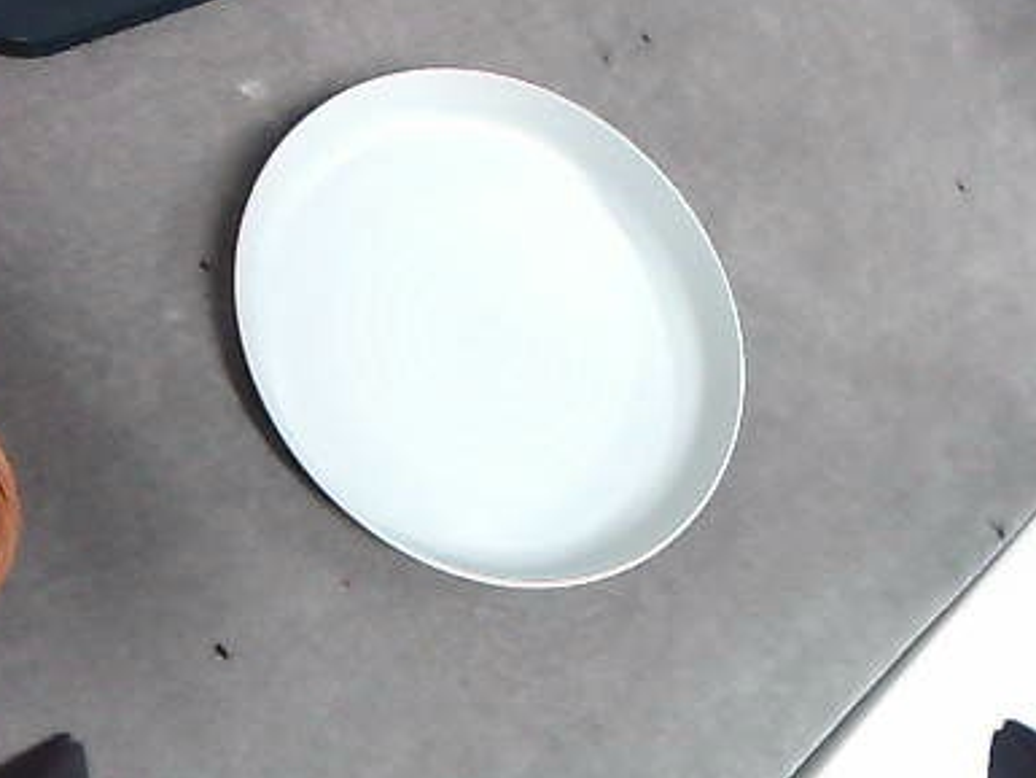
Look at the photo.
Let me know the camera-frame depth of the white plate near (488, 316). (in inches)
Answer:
Roughly 16.7 in from the viewpoint.
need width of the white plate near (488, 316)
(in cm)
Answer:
About 18.6 cm, judging by the image.
